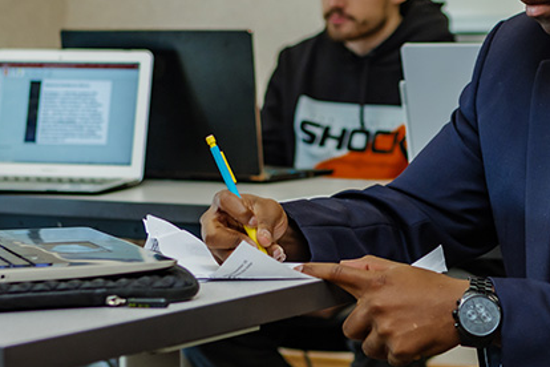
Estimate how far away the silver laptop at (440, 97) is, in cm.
215.6
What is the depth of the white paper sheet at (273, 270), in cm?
125.4
